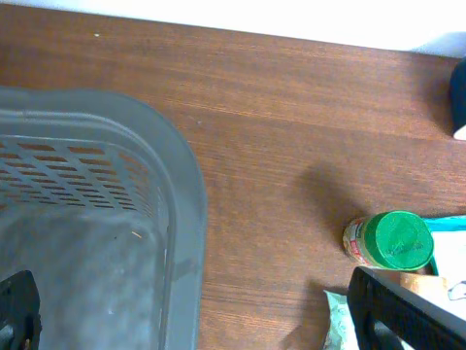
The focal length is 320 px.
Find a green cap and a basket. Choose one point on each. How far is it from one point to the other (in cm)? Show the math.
Green cap: at (398, 234), depth ≈ 35.5 cm
Basket: at (44, 181), depth ≈ 30.1 cm
Offset across the image ≈ 38.0 cm
Depth offset = 35.5 - 30.1 = 5.4 cm
Straight-line distance = √(offset across the image² + depth offset²) = √(38.0² + 5.4²) = 38.4 cm
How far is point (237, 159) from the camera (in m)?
0.466
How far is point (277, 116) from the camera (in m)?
0.483
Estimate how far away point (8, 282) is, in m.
0.085
